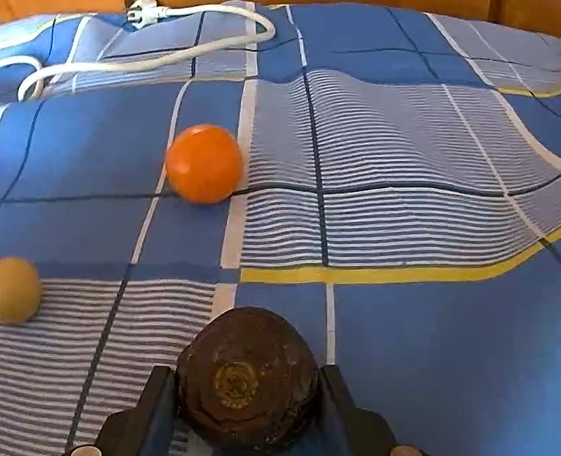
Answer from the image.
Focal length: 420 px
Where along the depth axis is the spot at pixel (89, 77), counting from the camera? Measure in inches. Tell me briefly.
Measured from the camera, the spot at pixel (89, 77) is 10.4 in away.
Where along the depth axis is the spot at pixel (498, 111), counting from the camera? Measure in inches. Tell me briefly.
Measured from the camera, the spot at pixel (498, 111) is 9.4 in away.
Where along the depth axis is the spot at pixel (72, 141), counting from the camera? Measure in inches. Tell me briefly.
Measured from the camera, the spot at pixel (72, 141) is 8.8 in away.
